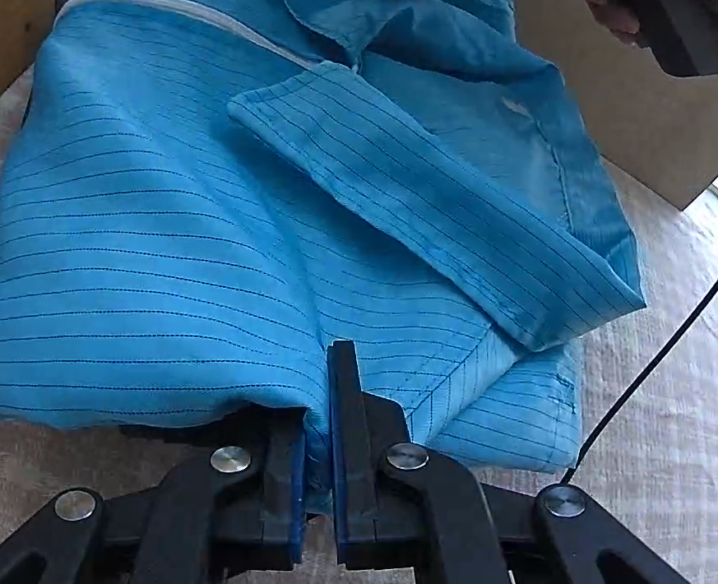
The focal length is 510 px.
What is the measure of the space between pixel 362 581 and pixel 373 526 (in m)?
0.159

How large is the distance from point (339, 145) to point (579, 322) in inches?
4.13

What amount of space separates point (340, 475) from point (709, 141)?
53.1 centimetres

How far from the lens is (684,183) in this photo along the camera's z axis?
47.2 centimetres

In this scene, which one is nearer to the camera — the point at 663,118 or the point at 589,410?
the point at 589,410

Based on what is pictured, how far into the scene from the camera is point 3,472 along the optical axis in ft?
0.493

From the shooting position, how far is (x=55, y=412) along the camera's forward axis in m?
0.096

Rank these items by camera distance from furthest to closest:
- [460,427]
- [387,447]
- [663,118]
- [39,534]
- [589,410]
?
[663,118] > [589,410] > [460,427] > [387,447] > [39,534]

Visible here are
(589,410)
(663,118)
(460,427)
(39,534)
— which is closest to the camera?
(39,534)

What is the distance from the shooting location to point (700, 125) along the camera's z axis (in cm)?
40.6

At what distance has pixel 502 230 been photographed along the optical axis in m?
0.164

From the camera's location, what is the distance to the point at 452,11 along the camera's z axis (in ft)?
0.706

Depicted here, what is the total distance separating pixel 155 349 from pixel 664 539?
37.5 centimetres

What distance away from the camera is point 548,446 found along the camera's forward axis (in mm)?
167

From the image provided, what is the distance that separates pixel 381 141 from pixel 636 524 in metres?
0.310

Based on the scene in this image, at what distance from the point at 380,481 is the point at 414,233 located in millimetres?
99

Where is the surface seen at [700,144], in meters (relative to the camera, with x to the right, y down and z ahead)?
(0.360, -0.137, 0.426)

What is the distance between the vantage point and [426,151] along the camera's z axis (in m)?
0.162

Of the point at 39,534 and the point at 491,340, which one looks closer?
the point at 39,534

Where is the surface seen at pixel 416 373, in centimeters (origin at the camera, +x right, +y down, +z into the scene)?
(1.7, 2.4, 14.8)

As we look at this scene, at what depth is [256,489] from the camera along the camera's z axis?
0.079 metres

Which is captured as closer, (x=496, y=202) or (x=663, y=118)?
(x=496, y=202)

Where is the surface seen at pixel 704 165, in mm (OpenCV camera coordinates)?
(381, -120, 448)
